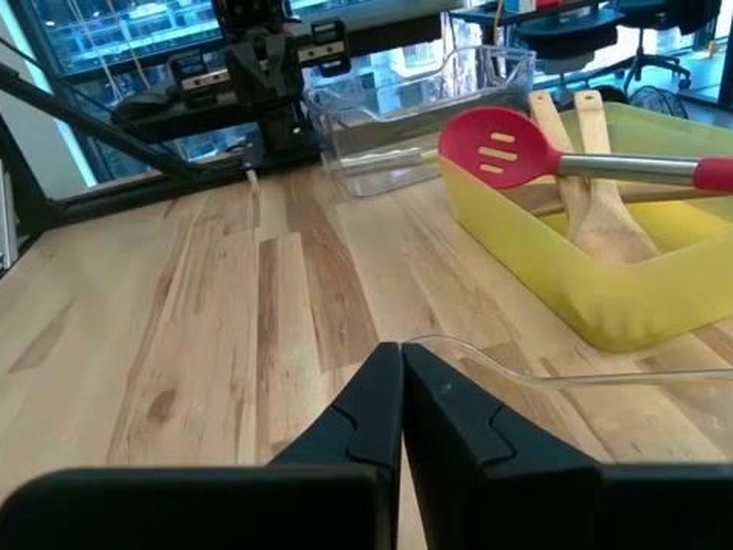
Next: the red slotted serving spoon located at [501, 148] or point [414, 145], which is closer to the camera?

The red slotted serving spoon located at [501, 148]

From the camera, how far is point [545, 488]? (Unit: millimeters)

43 millimeters

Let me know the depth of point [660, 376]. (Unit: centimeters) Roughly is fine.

27 centimeters

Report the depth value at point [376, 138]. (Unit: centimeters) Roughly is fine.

58 centimeters

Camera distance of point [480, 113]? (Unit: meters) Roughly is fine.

0.44 meters

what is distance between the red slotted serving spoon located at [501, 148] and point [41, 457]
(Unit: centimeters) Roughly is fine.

42 centimeters

